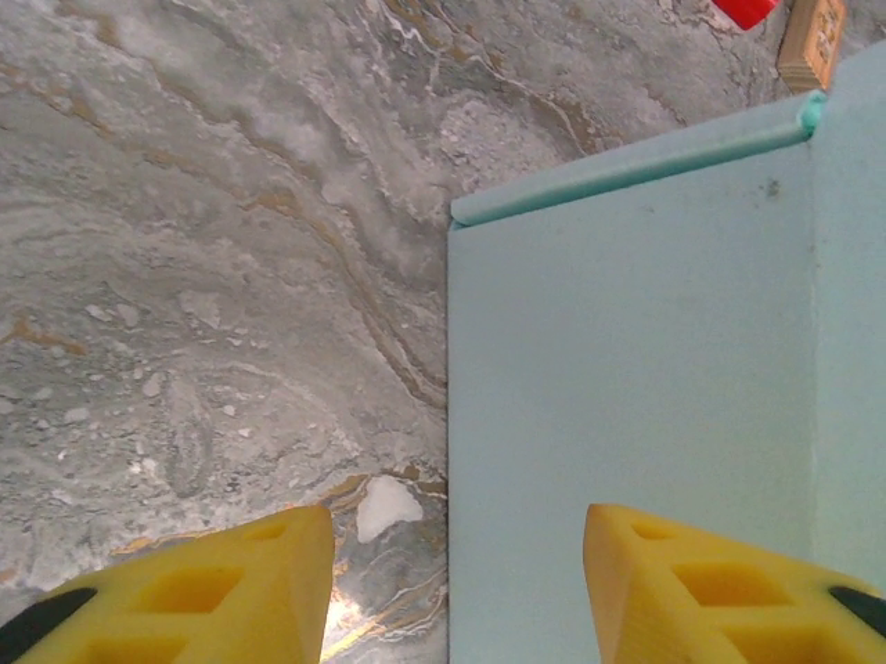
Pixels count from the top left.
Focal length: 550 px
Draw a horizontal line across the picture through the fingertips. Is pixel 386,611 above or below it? below
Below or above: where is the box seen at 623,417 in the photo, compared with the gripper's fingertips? above
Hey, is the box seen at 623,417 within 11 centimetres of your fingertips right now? yes
